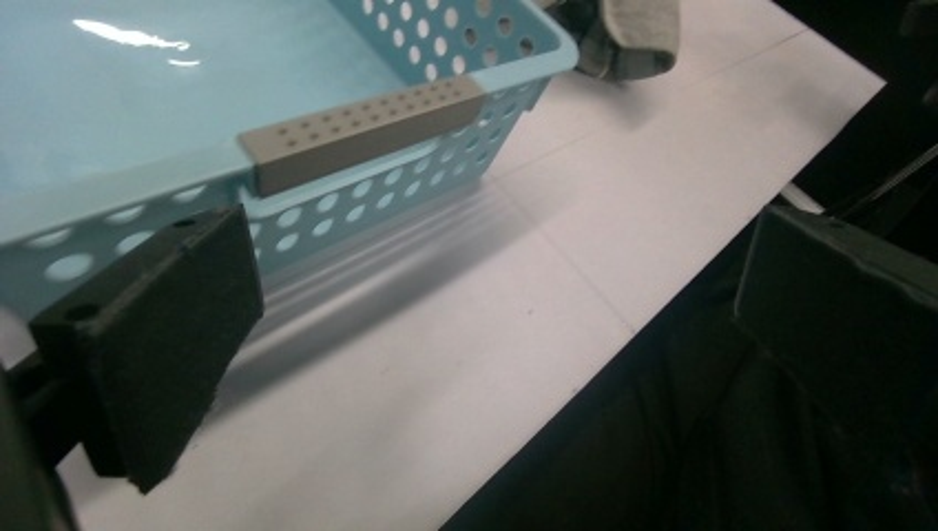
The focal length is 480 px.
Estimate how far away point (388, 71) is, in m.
0.27
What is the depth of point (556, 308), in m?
0.23
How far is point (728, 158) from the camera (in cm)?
35.2
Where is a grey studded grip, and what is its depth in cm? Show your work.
Position in the image: (321, 142)
Edge pixels: (356, 102), (374, 155)
Size in pixels = √((374 − 356)² + (155 − 102)²) = 56 px
Real size ≈ 1.5 cm
Distance from the camera = focal length × real size ÷ size in pixels = 480 × 1.5 ÷ 56 = 12.9 cm
